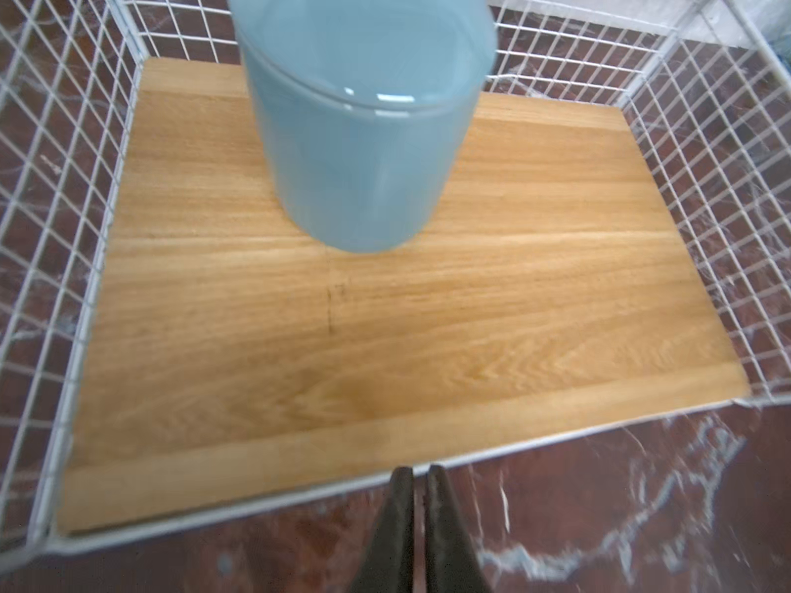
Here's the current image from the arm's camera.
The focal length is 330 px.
Is the small blue canister further left than the gripper is? (Y/N)
Answer:
Y.
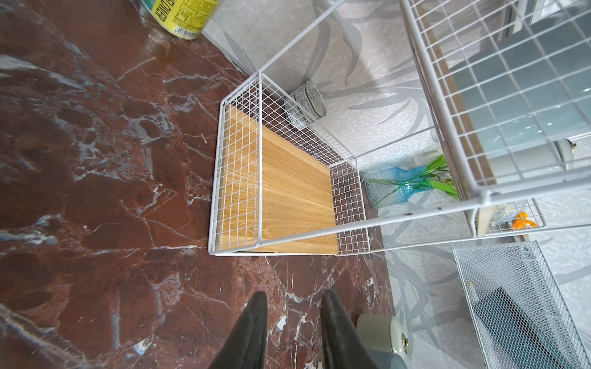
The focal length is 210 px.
Is the metal can near <306, 95> further left than the gripper is? (Y/N)
Answer:
N.
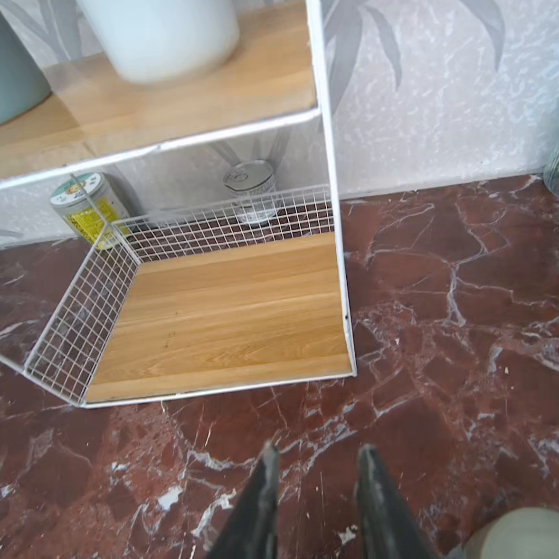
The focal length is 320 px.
Is the white canister near <167, 33> further left than the gripper is? (Y/N)
Answer:
Y.
